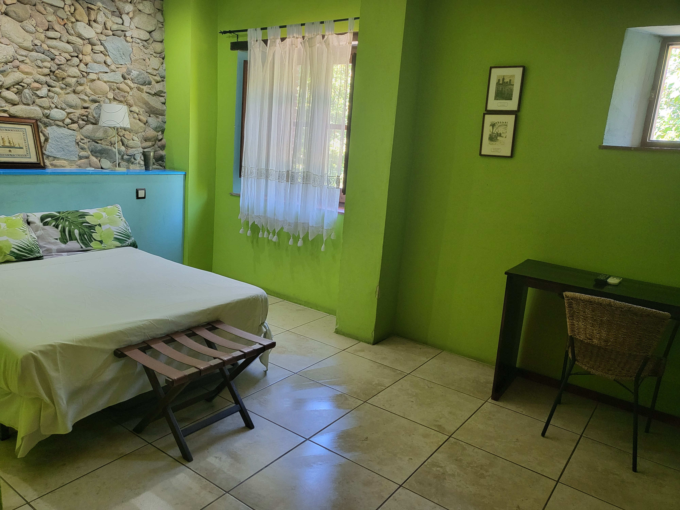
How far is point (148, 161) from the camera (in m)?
4.417
